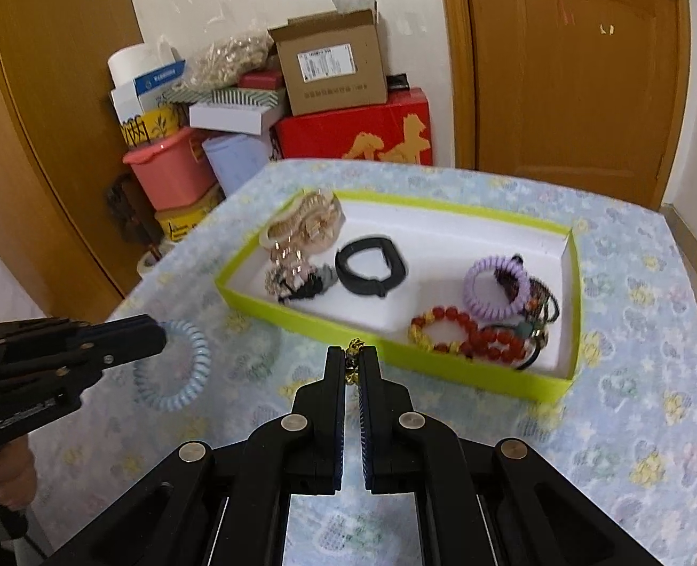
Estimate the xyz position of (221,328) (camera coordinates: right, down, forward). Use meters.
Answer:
(-0.111, 0.040, 0.271)

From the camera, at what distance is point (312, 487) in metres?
0.07

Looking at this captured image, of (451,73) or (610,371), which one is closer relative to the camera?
(610,371)

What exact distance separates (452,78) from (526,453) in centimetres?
96.9

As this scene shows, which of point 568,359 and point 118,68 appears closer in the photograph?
point 568,359

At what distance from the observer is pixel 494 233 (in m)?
0.28

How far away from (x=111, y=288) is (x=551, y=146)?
54.62 inches

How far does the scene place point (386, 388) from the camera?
95 mm

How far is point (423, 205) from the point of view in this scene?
296 millimetres

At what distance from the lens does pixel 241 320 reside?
0.27 metres

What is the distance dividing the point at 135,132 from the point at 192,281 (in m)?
0.69

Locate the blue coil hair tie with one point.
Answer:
[185, 365]

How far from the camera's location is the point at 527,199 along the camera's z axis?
0.32 m

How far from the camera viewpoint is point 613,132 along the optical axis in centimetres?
72.3

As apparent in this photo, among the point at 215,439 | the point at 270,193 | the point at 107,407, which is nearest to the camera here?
the point at 215,439

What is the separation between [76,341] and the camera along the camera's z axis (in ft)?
0.43

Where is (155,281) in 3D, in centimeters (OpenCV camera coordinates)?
(-22.6, 0.0, 33.8)

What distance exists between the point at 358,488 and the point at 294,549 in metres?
0.06
